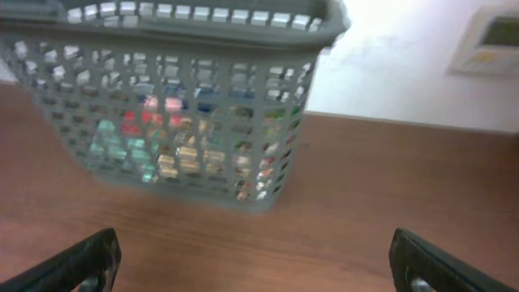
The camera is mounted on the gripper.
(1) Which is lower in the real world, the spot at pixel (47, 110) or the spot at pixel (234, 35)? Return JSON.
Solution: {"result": "spot at pixel (47, 110)"}
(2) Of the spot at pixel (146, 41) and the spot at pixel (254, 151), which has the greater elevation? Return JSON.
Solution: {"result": "spot at pixel (146, 41)"}
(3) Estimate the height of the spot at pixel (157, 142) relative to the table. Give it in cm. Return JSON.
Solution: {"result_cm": 12.2}
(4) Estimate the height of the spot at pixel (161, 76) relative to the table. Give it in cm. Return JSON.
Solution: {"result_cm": 22.0}
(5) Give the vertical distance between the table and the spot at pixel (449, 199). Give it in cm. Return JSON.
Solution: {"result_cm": 0.0}
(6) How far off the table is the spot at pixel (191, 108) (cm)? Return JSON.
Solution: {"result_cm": 18.6}
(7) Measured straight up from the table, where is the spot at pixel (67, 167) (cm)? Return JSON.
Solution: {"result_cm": 0.0}
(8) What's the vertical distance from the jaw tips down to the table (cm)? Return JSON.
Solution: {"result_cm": 24.3}
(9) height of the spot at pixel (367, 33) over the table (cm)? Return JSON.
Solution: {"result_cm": 19.7}
